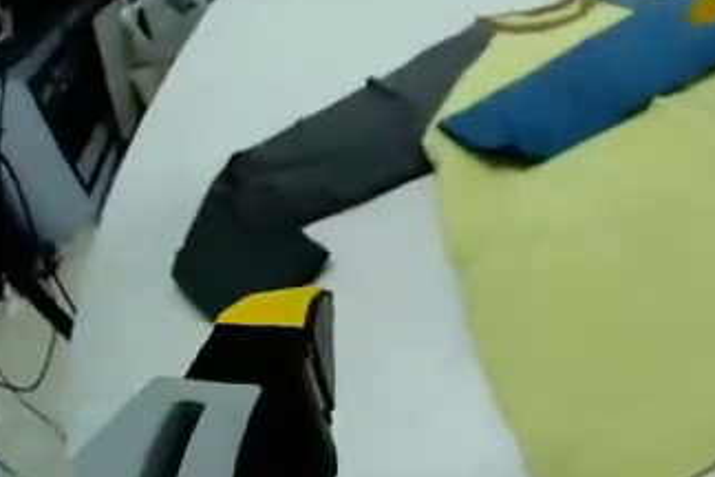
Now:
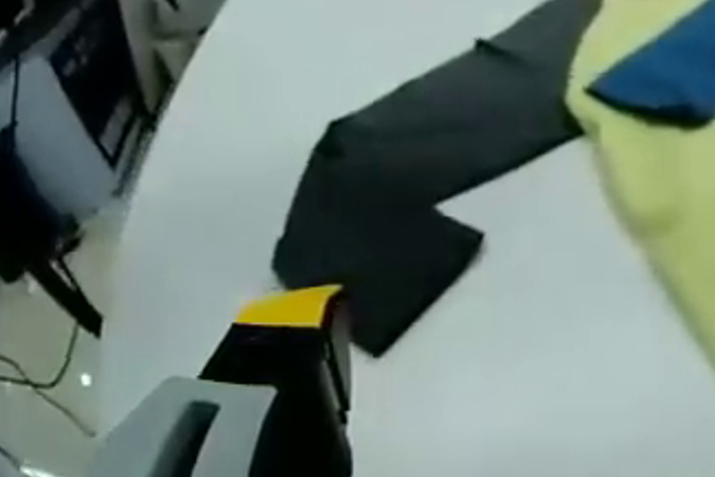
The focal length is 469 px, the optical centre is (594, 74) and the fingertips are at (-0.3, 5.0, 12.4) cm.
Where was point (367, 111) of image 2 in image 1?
[265, 145]
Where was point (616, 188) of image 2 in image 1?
[444, 222]
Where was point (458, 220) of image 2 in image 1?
[316, 243]
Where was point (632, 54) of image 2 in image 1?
[493, 93]
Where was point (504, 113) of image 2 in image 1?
[374, 148]
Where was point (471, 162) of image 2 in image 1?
[334, 192]
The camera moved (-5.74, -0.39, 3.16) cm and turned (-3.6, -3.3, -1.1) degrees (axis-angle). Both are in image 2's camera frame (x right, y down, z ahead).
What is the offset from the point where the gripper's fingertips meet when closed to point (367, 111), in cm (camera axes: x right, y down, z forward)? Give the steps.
Match in image 1: (265, 145)
Lens distortion: too large to triangulate
Estimated depth ≈ 32.3 cm
Right of the camera ≈ -17.1 cm
Down from the camera ≈ 2.8 cm
Offset = (right, down, depth) − fingertips = (-17.1, 2.8, 32.3) − (-0.3, 5.0, 12.4) = (-16.8, -2.2, 19.9) cm
Between the fingers? no
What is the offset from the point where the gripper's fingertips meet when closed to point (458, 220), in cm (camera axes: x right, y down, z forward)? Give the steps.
Match in image 1: (316, 243)
Lens distortion: too large to triangulate
Estimated depth ≈ 23.7 cm
Right of the camera ≈ -7.3 cm
Down from the camera ≈ 7.9 cm
Offset = (right, down, depth) − fingertips = (-7.3, 7.9, 23.7) − (-0.3, 5.0, 12.4) = (-7.0, 2.9, 11.3) cm
Between the fingers? no
